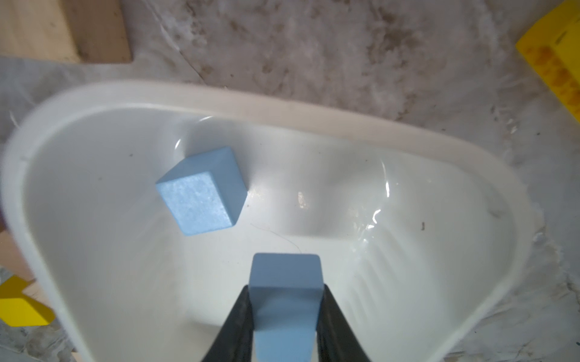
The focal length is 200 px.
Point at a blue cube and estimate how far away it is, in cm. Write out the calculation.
Location: (201, 190)
Endpoints: (167, 207), (243, 180)
Span in the image = sqrt((243 - 167)^2 + (207 - 180)^2) = 81 px
True span ≈ 3.9 cm
Distance = focal length * true span / span in the image = 200 * 3.9 / 81 = 9.6 cm
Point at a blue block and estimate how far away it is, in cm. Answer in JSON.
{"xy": [284, 310], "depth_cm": 8.3}
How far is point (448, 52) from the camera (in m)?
0.097
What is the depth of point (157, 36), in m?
0.093
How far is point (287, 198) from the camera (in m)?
0.128
